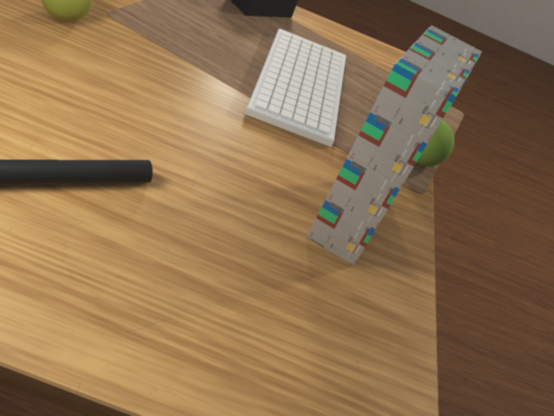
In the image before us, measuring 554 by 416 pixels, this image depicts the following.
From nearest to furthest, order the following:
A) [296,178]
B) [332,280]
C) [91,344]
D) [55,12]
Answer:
[91,344] → [332,280] → [296,178] → [55,12]

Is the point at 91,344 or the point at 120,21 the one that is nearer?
the point at 91,344

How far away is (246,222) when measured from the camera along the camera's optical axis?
2.182ft

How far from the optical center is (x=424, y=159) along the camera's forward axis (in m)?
0.854

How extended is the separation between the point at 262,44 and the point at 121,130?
15.50 inches

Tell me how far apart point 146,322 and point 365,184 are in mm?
258

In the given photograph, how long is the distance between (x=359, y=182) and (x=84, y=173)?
0.928ft

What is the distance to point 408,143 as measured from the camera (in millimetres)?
572

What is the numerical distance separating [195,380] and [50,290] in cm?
14.8

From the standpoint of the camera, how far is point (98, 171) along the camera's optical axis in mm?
615

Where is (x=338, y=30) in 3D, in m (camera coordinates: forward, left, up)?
(1.183, -0.122, 0.352)

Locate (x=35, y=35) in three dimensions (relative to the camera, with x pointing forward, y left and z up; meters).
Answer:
(0.806, 0.327, 0.234)

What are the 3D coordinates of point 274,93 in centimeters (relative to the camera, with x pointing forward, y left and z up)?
(87.0, 0.4, 16.8)

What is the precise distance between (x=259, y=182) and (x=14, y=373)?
362mm

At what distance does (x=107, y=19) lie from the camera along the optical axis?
2.967 ft

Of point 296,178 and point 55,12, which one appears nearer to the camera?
point 296,178

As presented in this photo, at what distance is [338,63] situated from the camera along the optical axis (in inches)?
40.30

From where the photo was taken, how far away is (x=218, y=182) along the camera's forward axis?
70.2cm

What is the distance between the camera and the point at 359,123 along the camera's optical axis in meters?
0.923

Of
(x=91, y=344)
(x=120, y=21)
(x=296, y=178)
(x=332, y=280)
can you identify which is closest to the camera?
(x=91, y=344)

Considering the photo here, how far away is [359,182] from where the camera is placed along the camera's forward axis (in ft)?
2.021

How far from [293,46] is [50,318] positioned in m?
0.672

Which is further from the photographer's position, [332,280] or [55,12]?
[55,12]
